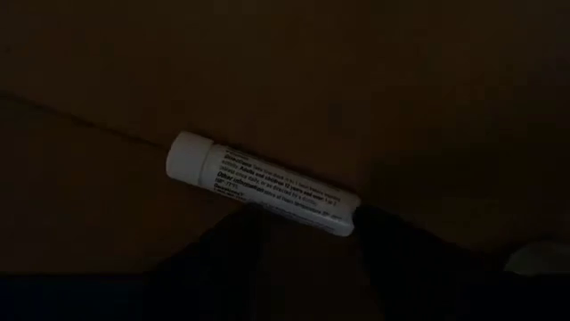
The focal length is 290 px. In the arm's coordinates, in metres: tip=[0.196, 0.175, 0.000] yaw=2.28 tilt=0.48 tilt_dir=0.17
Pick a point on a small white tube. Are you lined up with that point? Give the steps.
Small white tube: pixel (259, 186)
Where the gripper would land: (313, 213)
Gap right in the picture ≈ -0.019 m
Gap up in the picture ≈ 0.013 m
Picture right, in the arm's axes = (cos(yaw), sin(yaw)) = (cos(2.28), sin(2.28)) = (-0.651, 0.759)
Picture up, in the arm's axes = (-sin(yaw), cos(yaw)) = (-0.759, -0.651)
Move = gap right × picture right + gap up × picture up = -0.019 × (-0.651, 0.759) + 0.013 × (-0.759, -0.651) = (0.003, -0.023) m
Goal = tip + move = (0.196, 0.175) + (0.003, -0.023) = (0.199, 0.152) m
Distance to move = √(0.003² + (-0.023)²) = 0.023 m
Lined up (within 0.02 m)? 0.023 ≥ 0.02, so no
